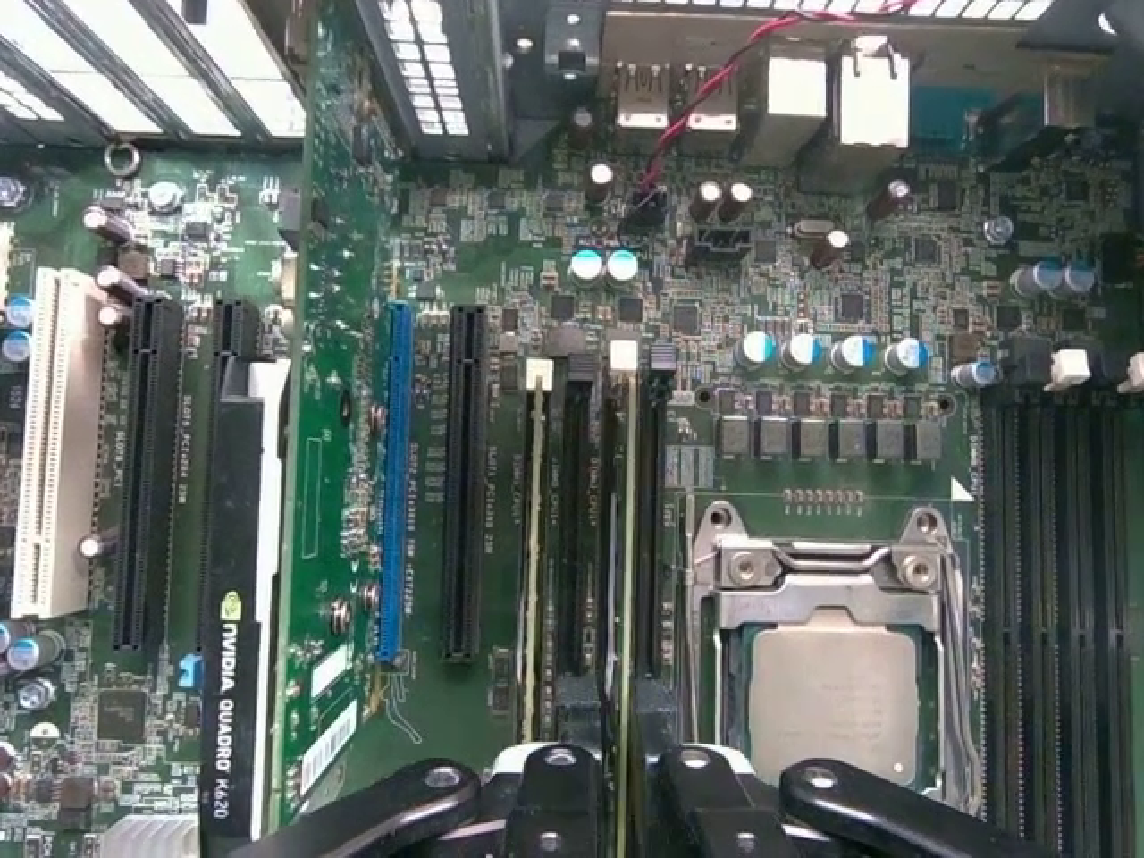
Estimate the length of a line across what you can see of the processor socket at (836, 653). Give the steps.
Actual size: about 7.3 cm
Edge pixels: (689, 649), (964, 657)
Size in the image = sqrt((964 - 689)^2 + (657 - 649)^2) = 275 px
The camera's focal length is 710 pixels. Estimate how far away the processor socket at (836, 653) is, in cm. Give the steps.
Distance from the camera = focal length * actual size / size in the image = 710 * 7.3 / 275 = 18.8 cm
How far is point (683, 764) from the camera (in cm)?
10.5
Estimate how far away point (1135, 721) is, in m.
0.19
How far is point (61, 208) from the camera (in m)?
0.19
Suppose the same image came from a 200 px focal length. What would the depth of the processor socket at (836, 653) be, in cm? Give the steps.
Distance from the camera = focal length * actual size / size in the image = 200 * 7.3 / 275 = 5.3 cm
